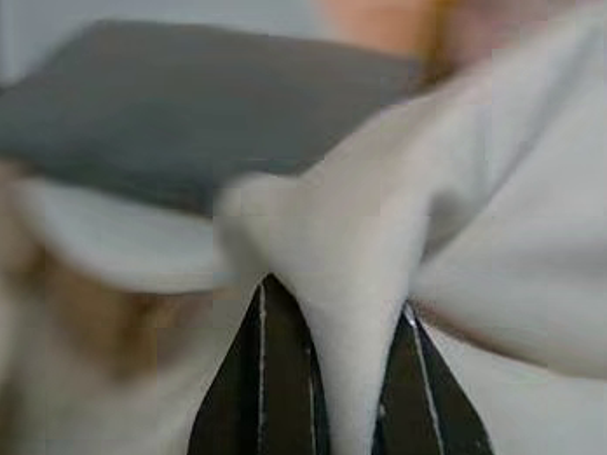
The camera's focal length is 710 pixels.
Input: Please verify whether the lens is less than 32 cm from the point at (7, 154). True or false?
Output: False
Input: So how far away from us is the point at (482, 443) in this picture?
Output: 7.9 cm
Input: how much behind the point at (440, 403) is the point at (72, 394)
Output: 85.6 cm
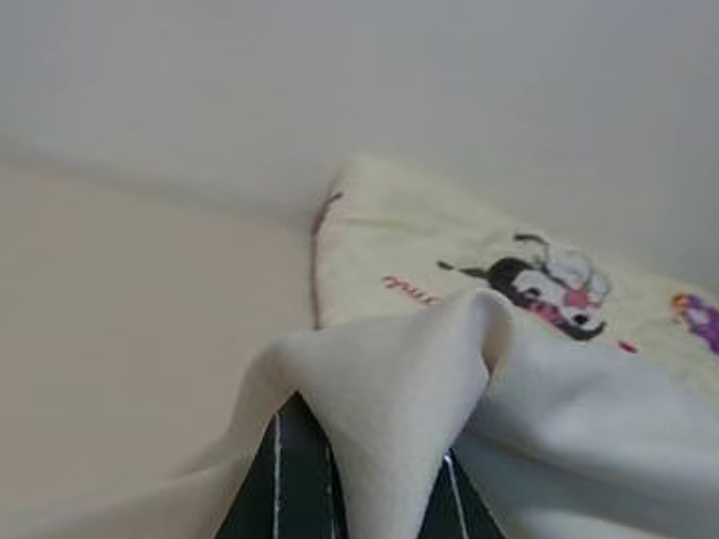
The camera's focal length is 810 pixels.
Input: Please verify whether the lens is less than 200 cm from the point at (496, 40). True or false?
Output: True
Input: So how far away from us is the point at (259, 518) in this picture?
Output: 7.6 cm
